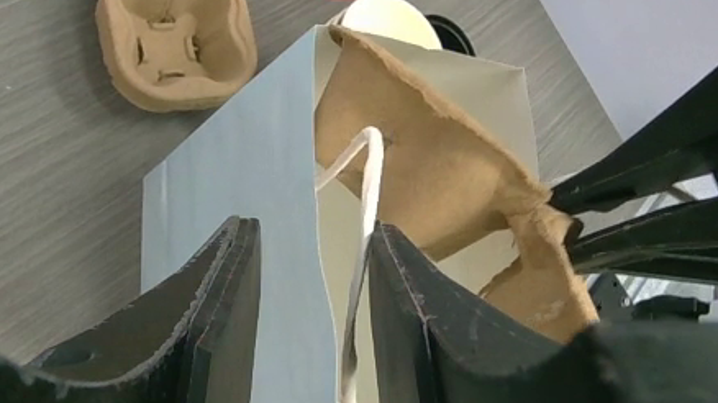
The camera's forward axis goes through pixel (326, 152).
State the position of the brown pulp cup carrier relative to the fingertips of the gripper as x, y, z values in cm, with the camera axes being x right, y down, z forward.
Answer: (-11.4, -11.8, 34.2)
